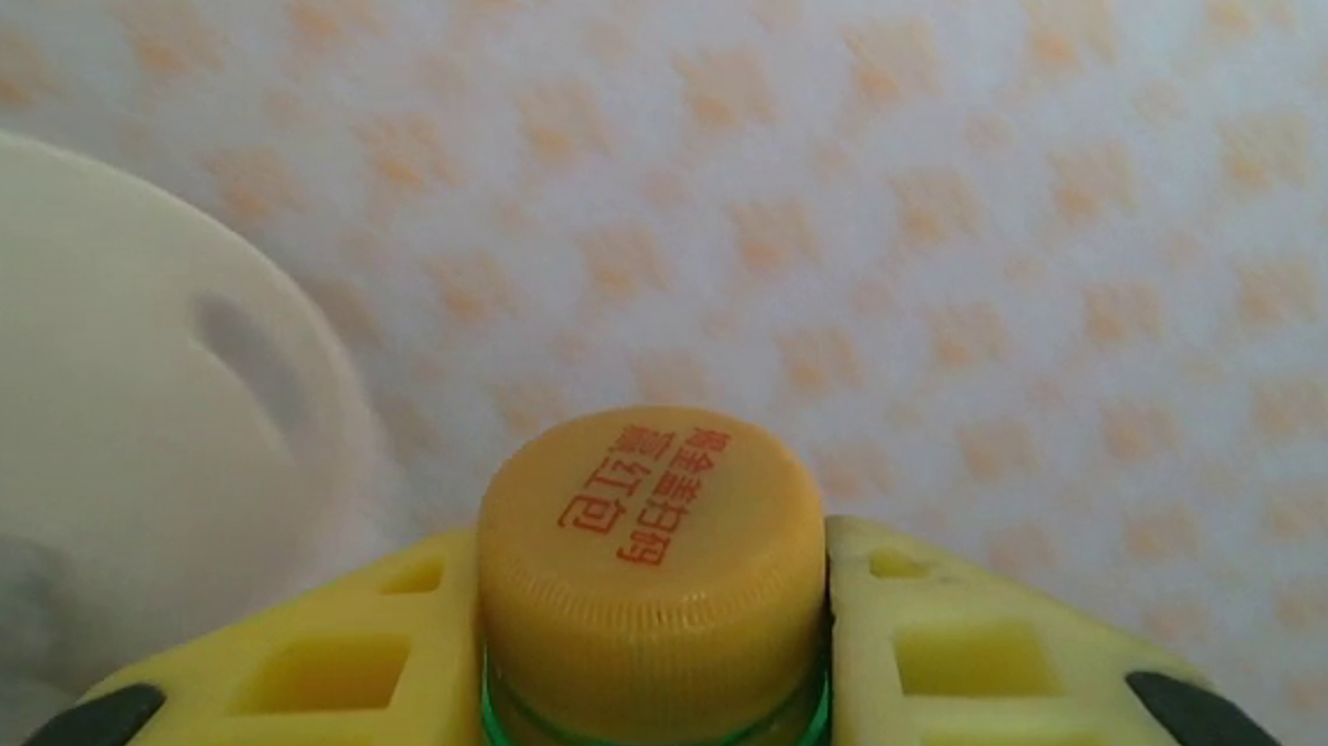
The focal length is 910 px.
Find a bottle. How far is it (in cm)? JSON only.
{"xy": [652, 536], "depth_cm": 7.2}
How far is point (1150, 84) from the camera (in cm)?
50.1
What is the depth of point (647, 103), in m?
0.513
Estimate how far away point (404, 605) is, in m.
0.074
